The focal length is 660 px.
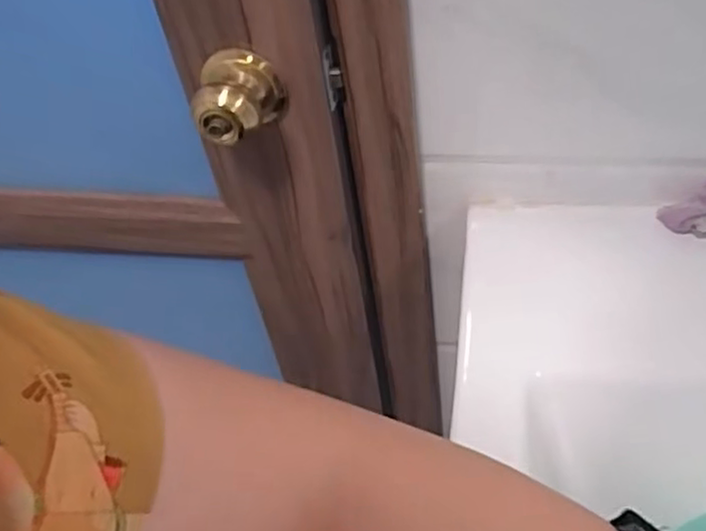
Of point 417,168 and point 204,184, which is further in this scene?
point 204,184

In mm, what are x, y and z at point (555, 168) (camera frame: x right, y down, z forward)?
(201, -98, 621)

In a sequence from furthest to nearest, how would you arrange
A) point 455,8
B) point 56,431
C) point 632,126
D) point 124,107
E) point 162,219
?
point 162,219 > point 124,107 > point 632,126 > point 455,8 > point 56,431

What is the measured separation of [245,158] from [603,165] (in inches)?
13.70

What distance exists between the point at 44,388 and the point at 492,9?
44.3 centimetres

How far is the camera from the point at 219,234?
2.407ft

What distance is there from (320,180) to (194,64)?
0.158m

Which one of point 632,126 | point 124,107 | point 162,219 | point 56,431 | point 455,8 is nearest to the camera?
point 56,431

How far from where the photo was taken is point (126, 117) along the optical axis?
0.643 m

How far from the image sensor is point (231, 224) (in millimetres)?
718

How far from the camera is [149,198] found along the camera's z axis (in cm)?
72.3

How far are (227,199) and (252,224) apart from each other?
0.038 meters

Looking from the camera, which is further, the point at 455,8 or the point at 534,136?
the point at 534,136

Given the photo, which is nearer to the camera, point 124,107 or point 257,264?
point 124,107

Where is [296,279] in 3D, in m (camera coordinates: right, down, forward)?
(-0.058, 0.009, 0.759)

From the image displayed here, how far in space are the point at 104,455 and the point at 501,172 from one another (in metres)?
0.498

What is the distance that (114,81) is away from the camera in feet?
2.025

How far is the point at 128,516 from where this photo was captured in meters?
0.219

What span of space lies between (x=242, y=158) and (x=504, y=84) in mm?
261

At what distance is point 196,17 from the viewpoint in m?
0.542

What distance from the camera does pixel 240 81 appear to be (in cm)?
56.0

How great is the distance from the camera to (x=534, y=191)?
2.110ft

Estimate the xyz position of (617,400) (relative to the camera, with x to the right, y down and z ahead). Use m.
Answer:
(0.207, 0.102, 0.502)
